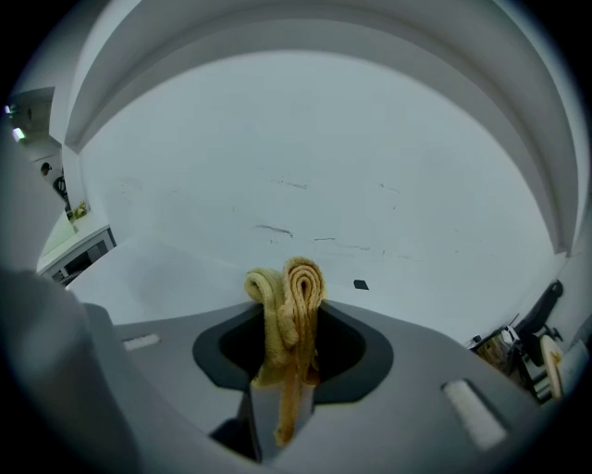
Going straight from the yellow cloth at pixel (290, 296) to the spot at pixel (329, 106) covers 27 centimeters.
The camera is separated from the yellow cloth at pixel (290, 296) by 9 centimeters.
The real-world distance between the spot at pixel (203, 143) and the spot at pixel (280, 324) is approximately 34 centimeters.
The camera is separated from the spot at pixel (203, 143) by 23 centimeters.
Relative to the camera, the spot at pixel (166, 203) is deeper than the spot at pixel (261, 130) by 10 centimeters.
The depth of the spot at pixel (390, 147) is 19 centimeters.
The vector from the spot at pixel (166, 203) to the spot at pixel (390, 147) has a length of 55 centimeters.
